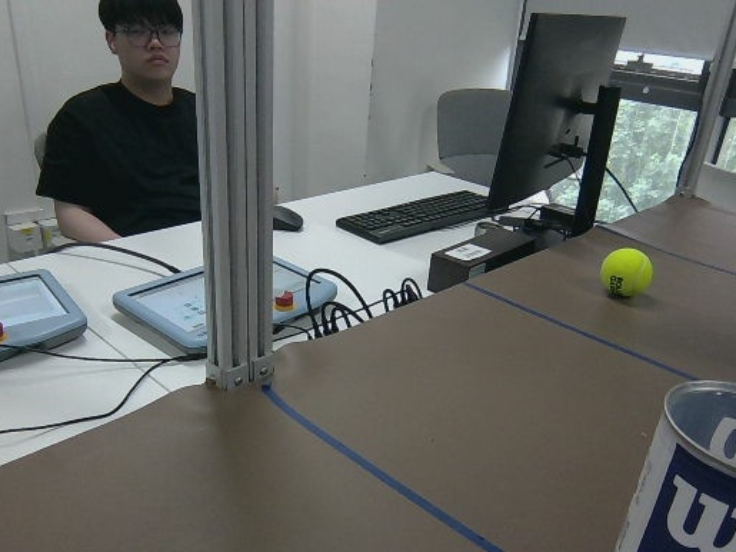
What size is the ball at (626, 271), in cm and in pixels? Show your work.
True span: about 6.9 cm
Endpoints: (626, 248), (626, 296)
Span in the image = 296 - 248 = 48 px
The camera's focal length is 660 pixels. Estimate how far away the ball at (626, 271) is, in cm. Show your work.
Depth = focal length * true span / span in the image = 660 * 6.9 / 48 = 94.9 cm
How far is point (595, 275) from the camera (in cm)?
101.7
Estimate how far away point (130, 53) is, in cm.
148.6
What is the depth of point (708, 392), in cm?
33.0
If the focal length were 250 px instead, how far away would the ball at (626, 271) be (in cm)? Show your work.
Depth = focal length * true span / span in the image = 250 * 6.9 / 48 = 35.9 cm
